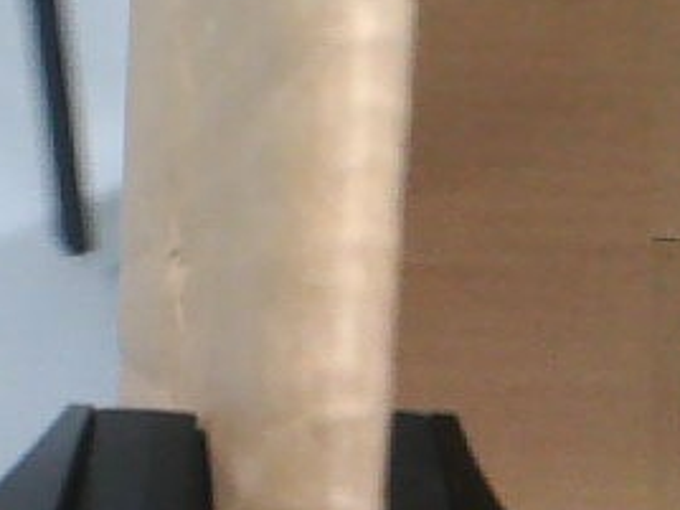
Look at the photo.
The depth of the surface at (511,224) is 0.339 meters.
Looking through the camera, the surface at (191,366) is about 0.123 meters away.
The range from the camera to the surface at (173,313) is 0.135 meters.
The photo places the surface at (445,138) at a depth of 0.335 meters.
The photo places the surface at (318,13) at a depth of 0.094 meters.
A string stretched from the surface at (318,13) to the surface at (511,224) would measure 0.249 meters.
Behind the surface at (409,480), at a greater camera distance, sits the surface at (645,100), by 0.246 meters.
